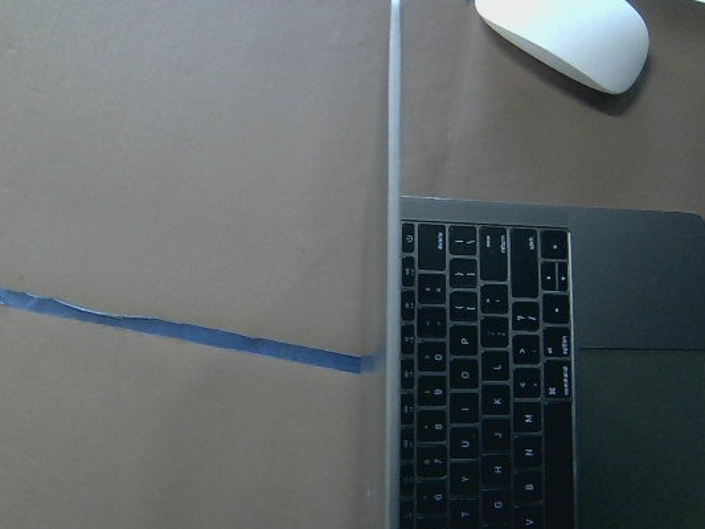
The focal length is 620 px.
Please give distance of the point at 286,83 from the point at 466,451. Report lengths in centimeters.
Around 23.7 cm.
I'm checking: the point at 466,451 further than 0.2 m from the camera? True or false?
True.
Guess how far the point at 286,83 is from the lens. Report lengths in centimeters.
Around 37.5 cm.
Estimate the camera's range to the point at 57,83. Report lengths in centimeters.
Around 35.9 cm.
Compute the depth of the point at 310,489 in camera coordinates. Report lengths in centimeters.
Around 34.2 cm.
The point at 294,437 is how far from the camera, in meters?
Around 0.345 m.
